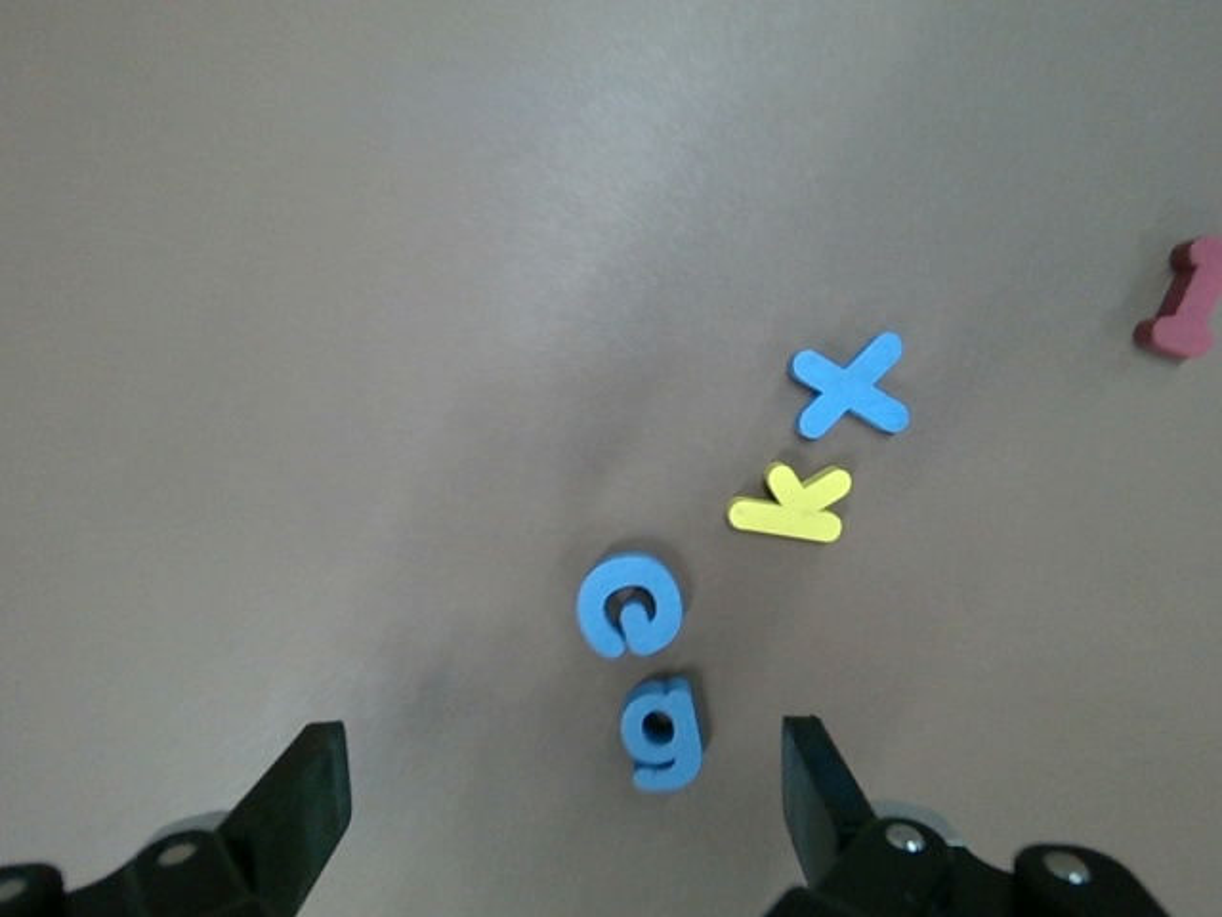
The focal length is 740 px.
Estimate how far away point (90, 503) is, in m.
0.230
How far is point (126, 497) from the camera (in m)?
0.230
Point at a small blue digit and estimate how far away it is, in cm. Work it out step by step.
Pixel: (659, 726)
Edge pixels: (649, 680), (672, 790)
Apparent span = √((672 - 649)² + (790 - 680)²) = 112 px
Real span ≈ 3.6 cm
Depth = focal length × real span / apparent span = 740 × 3.6 / 112 = 23.8 cm
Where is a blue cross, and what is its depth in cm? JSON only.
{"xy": [846, 390], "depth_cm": 21.3}
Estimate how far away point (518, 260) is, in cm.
21.7
